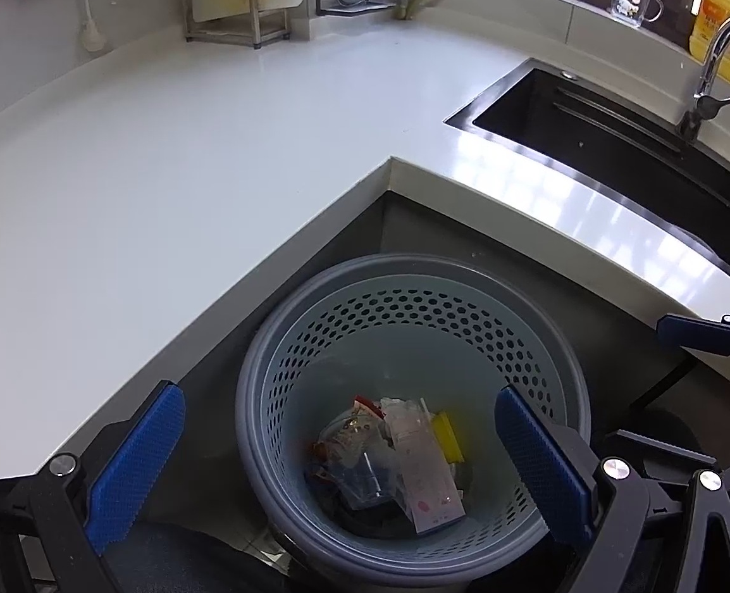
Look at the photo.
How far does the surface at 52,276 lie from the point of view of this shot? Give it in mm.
I'd say 218 mm.
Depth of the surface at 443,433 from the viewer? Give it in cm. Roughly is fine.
The camera is 44 cm from the surface at 443,433.
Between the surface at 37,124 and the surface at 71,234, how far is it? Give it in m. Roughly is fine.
Approximately 0.37 m.
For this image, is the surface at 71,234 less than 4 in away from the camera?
Nope
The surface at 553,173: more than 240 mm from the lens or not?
Yep
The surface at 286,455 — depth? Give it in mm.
327 mm or so.
